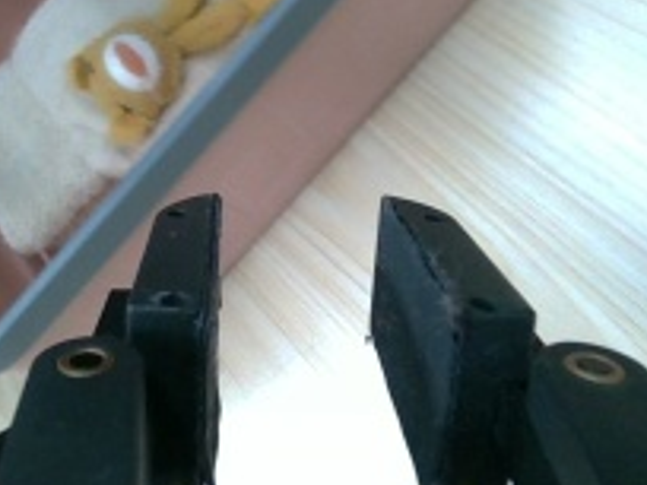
**Question:** depth of the spot at (x=277, y=445)
**Answer:** 9.8 inches

**Question:** Out of the spot at (x=255, y=99) and the spot at (x=315, y=435), which one is the farther away?
**Answer:** The spot at (x=315, y=435)

**Question:** i need the depth for the spot at (x=543, y=299)
**Answer:** 9.0 inches

